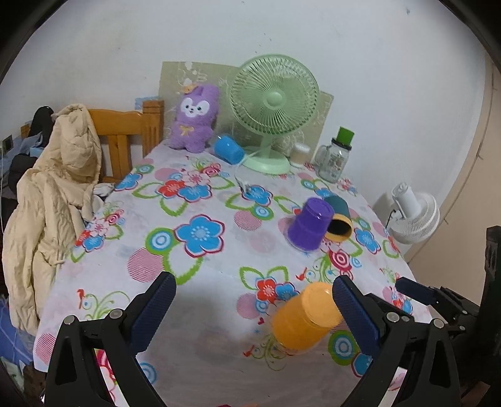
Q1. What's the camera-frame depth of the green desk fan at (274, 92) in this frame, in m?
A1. Its depth is about 0.358 metres.

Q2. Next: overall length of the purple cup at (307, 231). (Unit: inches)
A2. Somewhere around 3.7 inches.

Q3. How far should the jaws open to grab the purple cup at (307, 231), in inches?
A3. Maybe 2.3 inches.

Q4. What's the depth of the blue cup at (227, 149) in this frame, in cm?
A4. It's 51.0 centimetres away.

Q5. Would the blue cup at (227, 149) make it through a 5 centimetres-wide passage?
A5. No

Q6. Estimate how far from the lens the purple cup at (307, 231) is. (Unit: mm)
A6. Around 309 millimetres.

